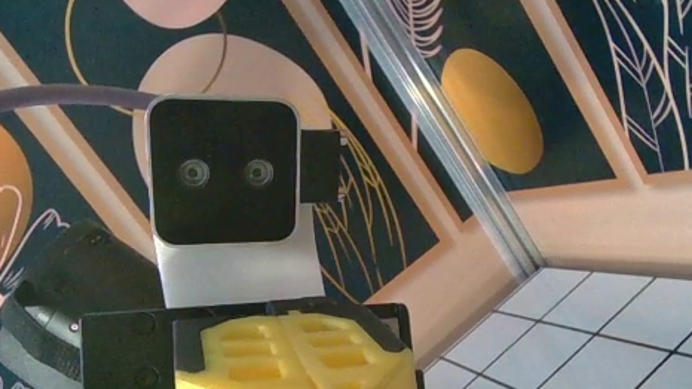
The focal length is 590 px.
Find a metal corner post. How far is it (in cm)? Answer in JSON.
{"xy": [422, 110], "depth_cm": 81.0}
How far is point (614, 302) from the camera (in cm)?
64.8
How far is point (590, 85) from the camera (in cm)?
58.0
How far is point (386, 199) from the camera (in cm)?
82.2
